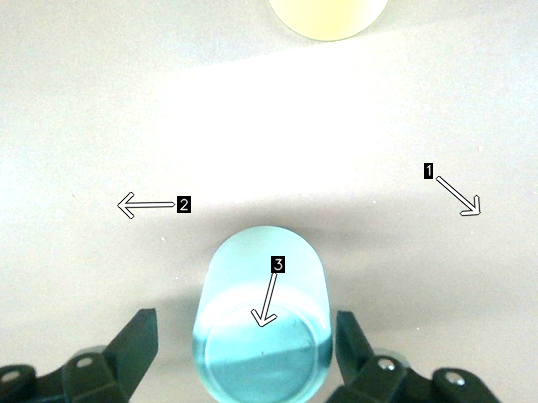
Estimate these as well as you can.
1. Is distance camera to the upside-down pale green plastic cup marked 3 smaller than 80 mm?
Nope.
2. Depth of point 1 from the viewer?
Around 199 mm.
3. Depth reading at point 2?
It's roughly 204 mm from the lens.
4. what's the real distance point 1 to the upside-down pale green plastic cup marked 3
Roughly 157 mm in a straight line.
